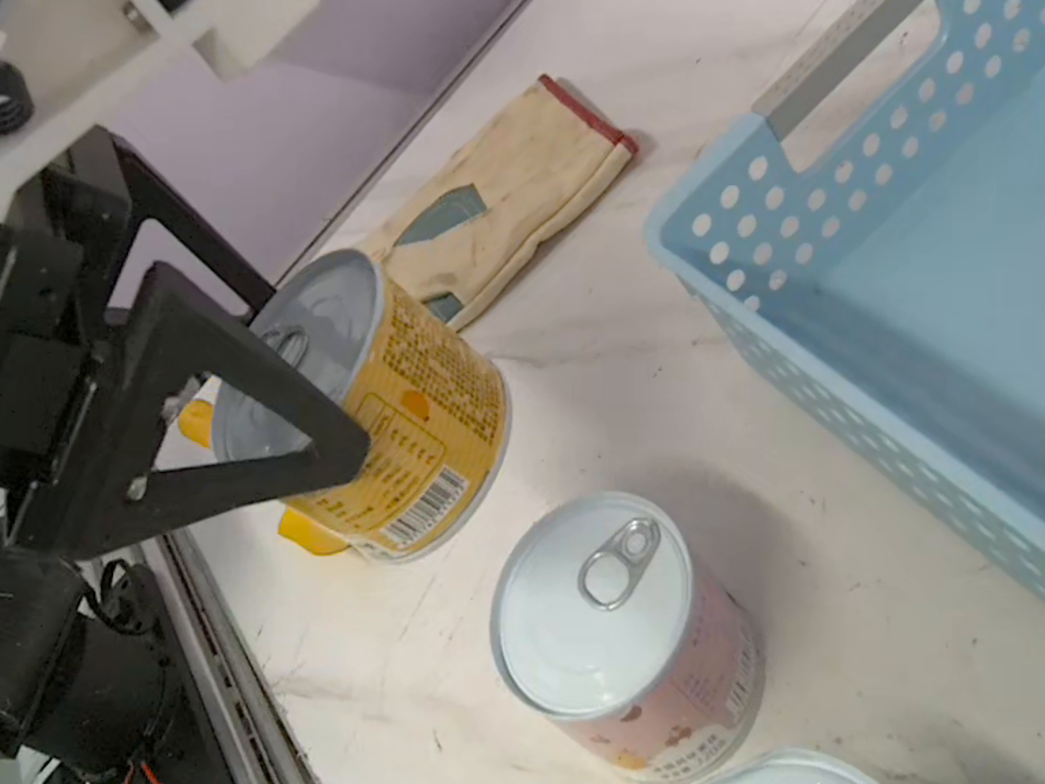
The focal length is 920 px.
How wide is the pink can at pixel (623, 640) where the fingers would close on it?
6.5 cm
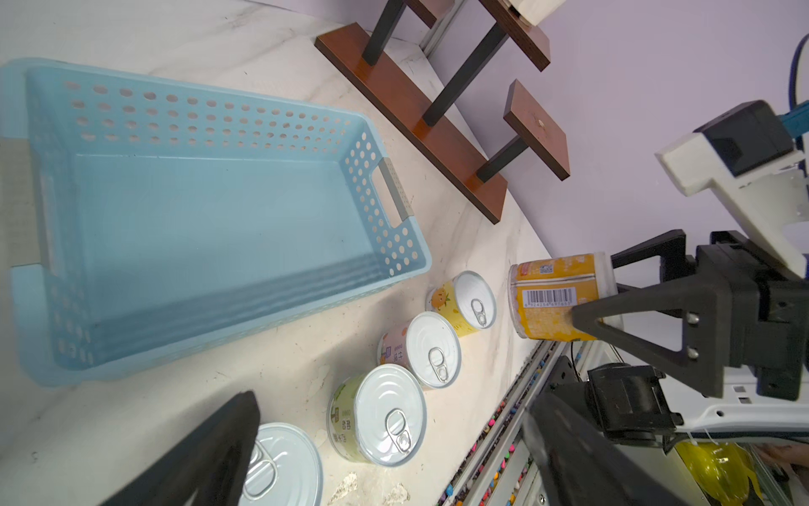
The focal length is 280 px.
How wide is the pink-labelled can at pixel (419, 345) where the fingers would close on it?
8.5 cm
